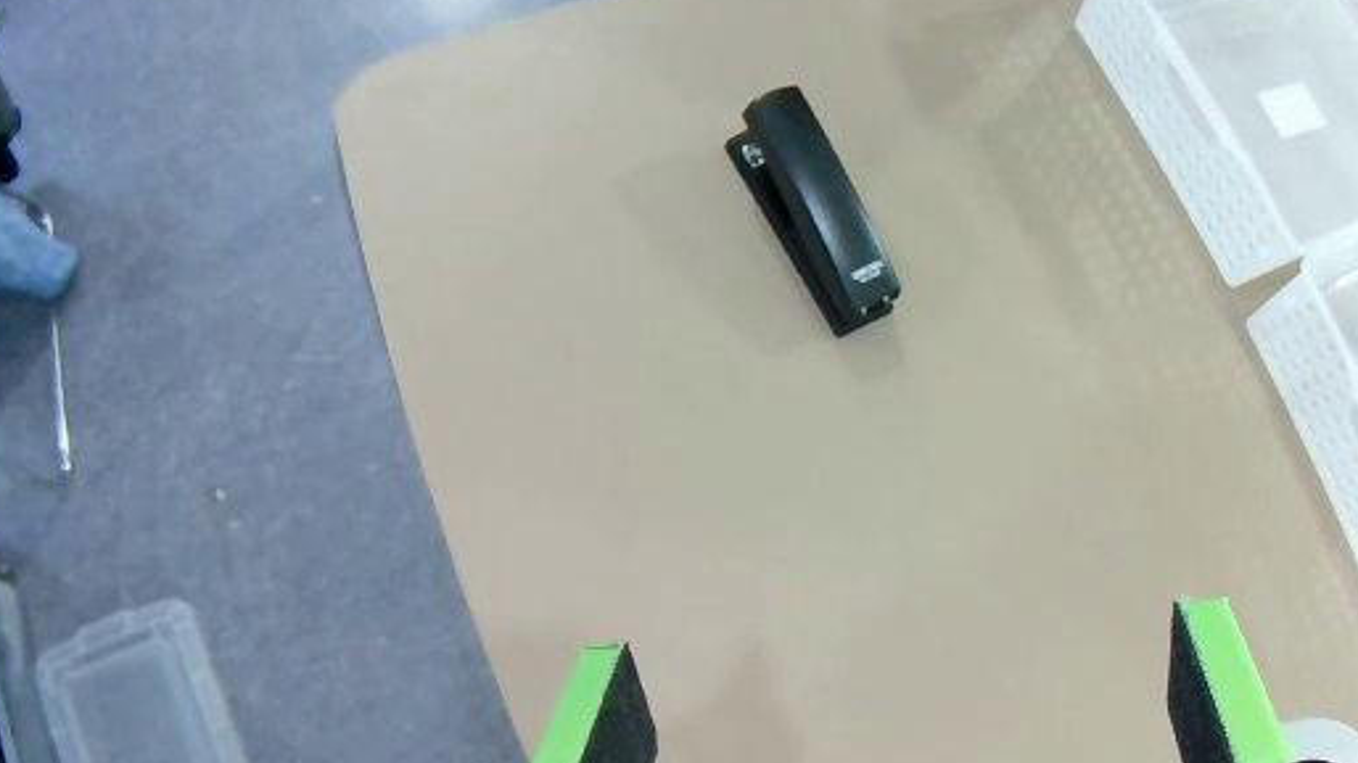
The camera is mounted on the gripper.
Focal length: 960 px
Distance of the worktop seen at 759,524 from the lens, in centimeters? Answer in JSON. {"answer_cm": 43.5}
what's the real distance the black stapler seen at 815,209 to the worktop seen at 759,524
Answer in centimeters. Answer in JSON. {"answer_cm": 14.6}
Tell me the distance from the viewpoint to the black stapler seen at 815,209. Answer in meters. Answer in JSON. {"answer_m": 0.434}
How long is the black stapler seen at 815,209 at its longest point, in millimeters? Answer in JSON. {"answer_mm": 119}
